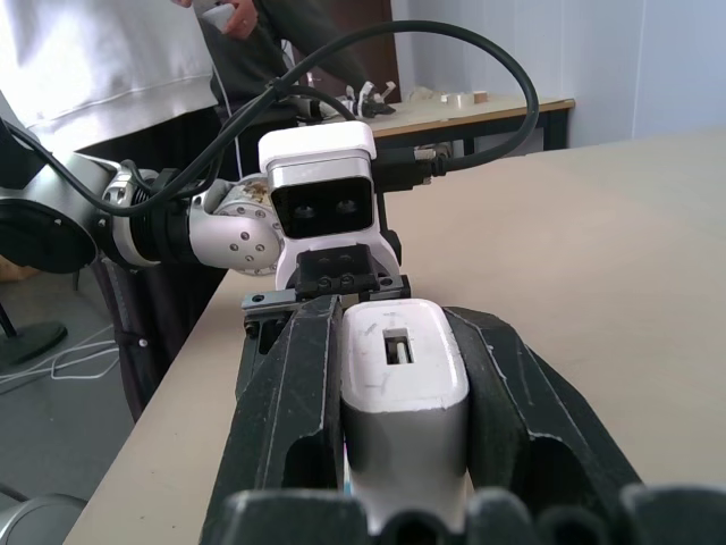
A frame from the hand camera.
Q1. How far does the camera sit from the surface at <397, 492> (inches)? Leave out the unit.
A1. 3.1

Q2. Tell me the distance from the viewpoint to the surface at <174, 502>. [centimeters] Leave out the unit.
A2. 20.0

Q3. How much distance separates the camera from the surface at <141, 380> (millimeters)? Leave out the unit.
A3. 716

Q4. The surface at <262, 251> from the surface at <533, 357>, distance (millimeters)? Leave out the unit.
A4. 243

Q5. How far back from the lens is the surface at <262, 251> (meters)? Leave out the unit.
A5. 0.294

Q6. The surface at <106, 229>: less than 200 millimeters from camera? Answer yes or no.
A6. No.

